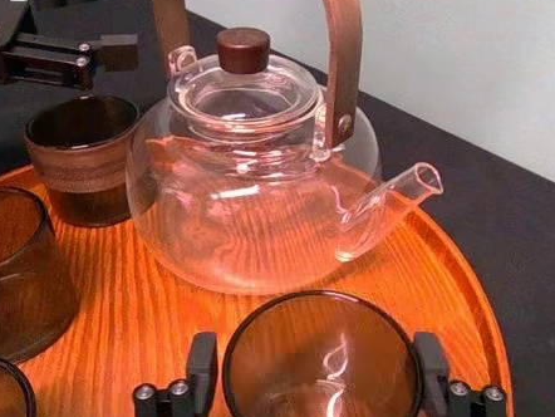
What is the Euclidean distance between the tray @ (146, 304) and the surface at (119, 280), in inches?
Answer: approx 1.0 inches
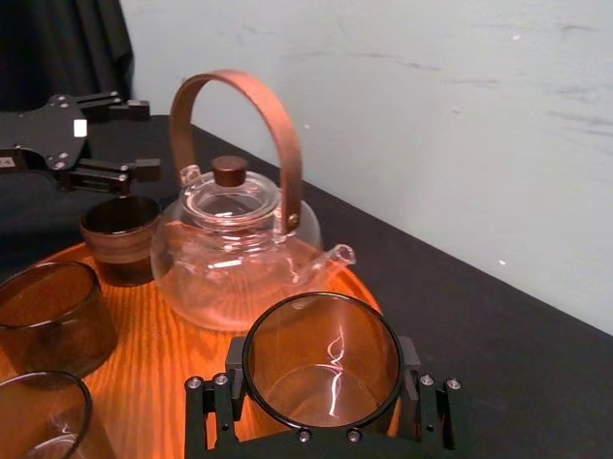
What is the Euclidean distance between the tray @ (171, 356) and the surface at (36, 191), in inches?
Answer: approx 14.7 inches
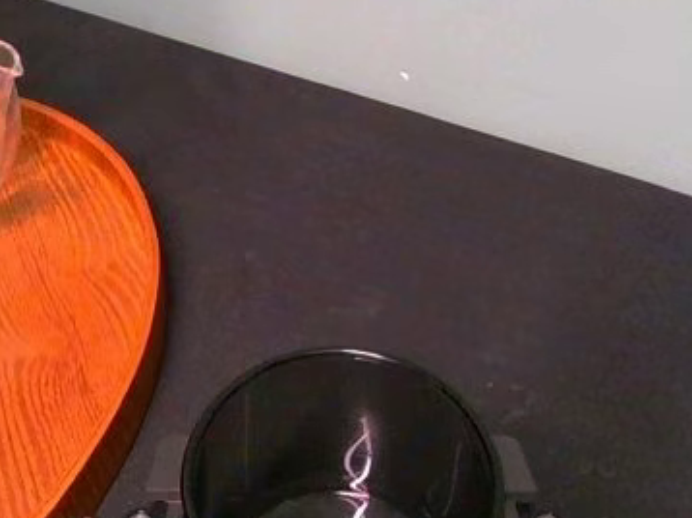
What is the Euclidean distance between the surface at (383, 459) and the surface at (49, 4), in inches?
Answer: approx 18.0 inches
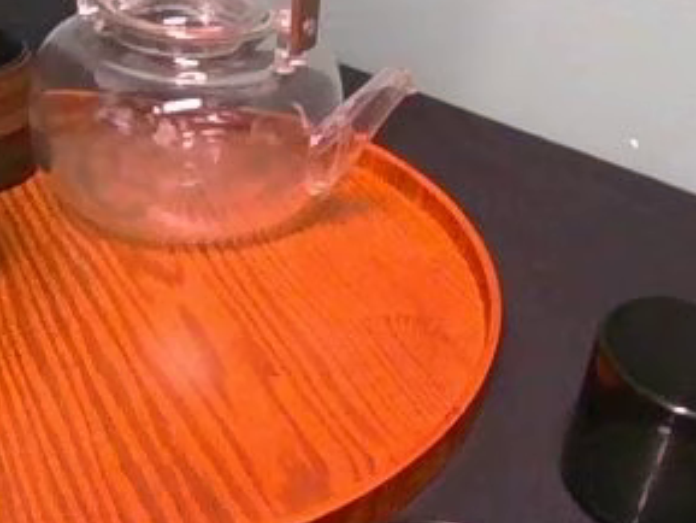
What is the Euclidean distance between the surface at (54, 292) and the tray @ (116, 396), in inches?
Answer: approx 2.9 inches
